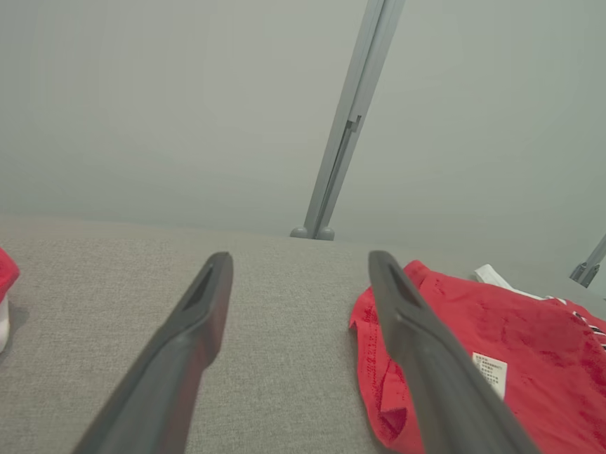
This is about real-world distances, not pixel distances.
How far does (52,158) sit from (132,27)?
25.2 cm

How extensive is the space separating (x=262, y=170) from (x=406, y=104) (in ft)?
1.053

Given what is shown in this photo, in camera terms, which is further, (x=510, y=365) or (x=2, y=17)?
(x=2, y=17)

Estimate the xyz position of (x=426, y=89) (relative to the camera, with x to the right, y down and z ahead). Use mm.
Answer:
(249, -278, 688)

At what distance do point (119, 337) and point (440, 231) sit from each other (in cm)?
81.4

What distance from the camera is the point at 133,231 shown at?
0.376 meters

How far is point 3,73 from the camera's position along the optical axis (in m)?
0.483

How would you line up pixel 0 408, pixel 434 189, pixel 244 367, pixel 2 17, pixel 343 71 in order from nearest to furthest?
pixel 0 408 < pixel 244 367 < pixel 2 17 < pixel 343 71 < pixel 434 189

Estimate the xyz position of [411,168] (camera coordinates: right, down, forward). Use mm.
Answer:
(242, -131, 776)

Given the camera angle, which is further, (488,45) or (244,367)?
(488,45)

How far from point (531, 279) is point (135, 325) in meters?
0.564

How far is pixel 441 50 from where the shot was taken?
2.141 ft

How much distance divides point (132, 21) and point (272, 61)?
21.7cm

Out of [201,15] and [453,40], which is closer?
[201,15]

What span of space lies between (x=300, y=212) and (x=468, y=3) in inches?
20.24

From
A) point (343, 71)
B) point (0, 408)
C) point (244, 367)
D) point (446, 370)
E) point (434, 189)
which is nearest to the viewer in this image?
point (446, 370)

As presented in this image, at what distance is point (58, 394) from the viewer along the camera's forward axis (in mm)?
198

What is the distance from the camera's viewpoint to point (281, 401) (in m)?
0.229

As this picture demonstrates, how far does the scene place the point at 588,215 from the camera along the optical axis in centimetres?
99.6

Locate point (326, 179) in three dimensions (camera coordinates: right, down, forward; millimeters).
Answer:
(50, -100, 730)

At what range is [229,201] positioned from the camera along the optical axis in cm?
69.1

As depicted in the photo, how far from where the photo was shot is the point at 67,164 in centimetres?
57.4

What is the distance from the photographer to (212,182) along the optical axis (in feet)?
2.167
